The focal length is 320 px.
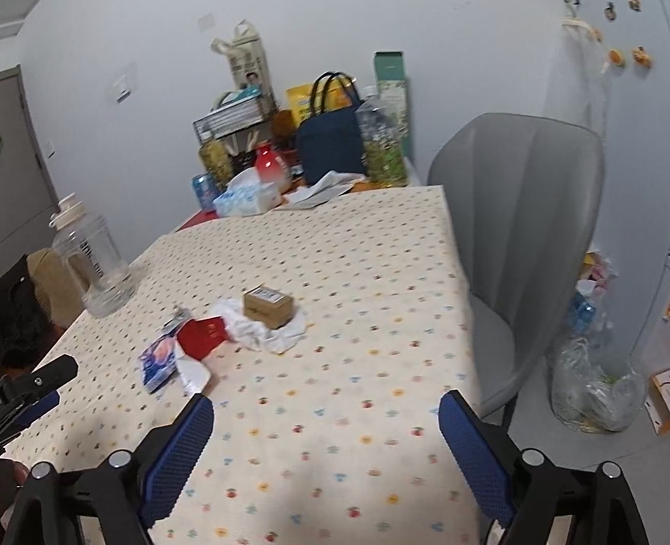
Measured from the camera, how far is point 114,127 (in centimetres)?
107.7

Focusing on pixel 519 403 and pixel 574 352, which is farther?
pixel 519 403

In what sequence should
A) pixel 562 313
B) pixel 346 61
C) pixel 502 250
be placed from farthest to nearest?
pixel 346 61 → pixel 502 250 → pixel 562 313

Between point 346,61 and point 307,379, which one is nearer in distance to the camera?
point 307,379

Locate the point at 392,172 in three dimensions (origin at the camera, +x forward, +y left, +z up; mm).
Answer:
(656, -125, 219)

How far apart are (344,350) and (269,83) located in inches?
40.14

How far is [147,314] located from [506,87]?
1193 millimetres

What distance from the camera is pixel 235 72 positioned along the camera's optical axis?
869 millimetres

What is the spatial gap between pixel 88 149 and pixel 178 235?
3.549ft

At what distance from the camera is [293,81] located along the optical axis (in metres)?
0.942

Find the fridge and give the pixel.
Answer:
(656, 161)

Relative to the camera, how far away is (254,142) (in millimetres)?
930

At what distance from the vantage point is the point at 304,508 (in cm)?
16.1

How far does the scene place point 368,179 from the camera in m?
0.704

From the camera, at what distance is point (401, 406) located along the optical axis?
0.219 meters

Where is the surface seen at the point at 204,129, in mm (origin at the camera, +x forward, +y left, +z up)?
(930, 432, 497)

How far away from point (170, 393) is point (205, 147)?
0.807 metres

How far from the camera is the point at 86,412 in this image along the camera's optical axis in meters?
0.259
